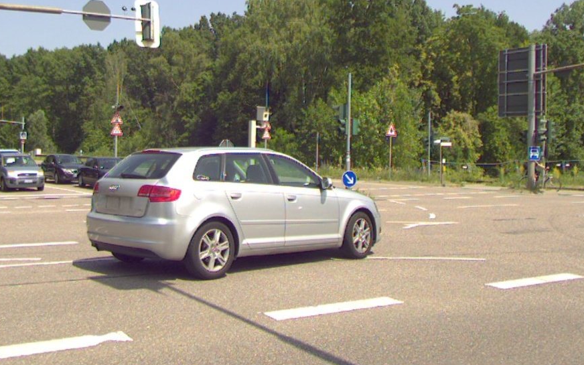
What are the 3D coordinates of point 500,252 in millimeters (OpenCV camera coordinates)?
(2788, 898, 9553)

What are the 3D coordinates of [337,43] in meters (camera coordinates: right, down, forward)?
(4.75, -14.29, 70.96)

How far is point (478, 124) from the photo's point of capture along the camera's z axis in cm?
7820

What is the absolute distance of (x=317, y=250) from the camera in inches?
362

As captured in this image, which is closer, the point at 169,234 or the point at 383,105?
the point at 169,234

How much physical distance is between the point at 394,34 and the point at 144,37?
5006 cm

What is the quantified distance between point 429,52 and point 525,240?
70.9m

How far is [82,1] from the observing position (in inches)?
749

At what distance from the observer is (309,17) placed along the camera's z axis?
73268 millimetres

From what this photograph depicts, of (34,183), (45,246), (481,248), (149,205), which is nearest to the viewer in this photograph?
(149,205)

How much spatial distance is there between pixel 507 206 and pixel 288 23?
55096 mm

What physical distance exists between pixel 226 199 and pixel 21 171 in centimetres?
2043

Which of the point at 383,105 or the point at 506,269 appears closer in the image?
the point at 506,269

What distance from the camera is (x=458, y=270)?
809 centimetres

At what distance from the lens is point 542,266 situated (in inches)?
338

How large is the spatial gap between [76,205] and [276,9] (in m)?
71.9

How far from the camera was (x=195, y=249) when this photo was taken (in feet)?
22.9

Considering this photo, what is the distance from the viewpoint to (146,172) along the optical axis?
6.70 metres

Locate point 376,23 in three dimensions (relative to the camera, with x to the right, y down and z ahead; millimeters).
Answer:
(8261, -15183, 66465)

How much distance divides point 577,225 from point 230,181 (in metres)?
9.26

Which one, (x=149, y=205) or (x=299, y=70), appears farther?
(x=299, y=70)

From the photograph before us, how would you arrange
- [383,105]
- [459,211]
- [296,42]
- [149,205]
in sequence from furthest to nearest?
[296,42], [383,105], [459,211], [149,205]

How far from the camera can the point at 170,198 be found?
22.3ft
